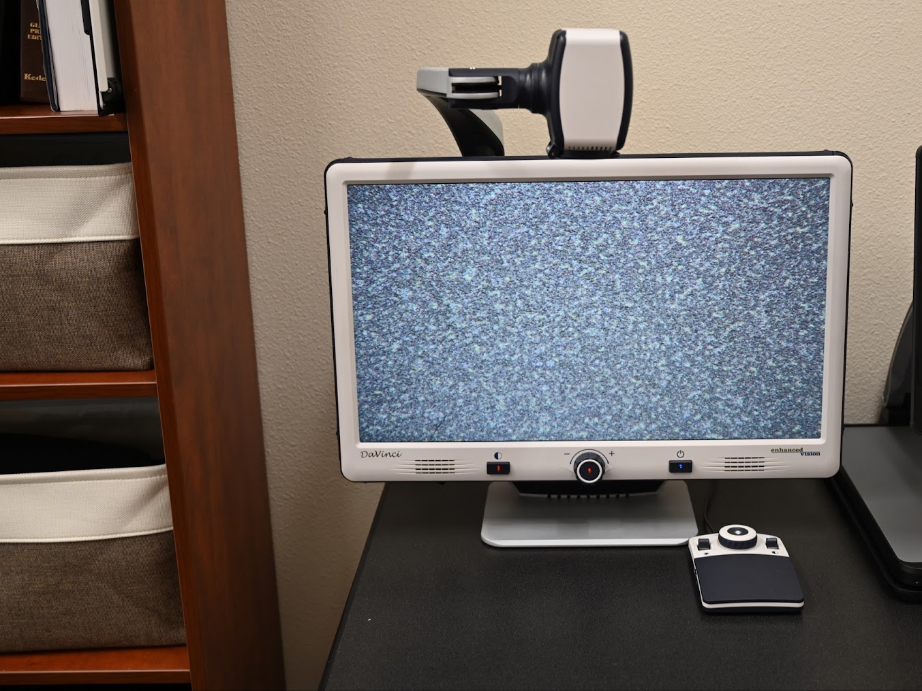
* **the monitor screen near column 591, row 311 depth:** 4.1 ft.
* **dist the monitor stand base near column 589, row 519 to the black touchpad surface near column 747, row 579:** 0.7 ft.
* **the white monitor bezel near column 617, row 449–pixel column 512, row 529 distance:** 0.5 ft.
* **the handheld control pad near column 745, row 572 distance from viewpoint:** 4.1 ft.
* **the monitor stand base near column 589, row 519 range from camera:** 4.5 ft.
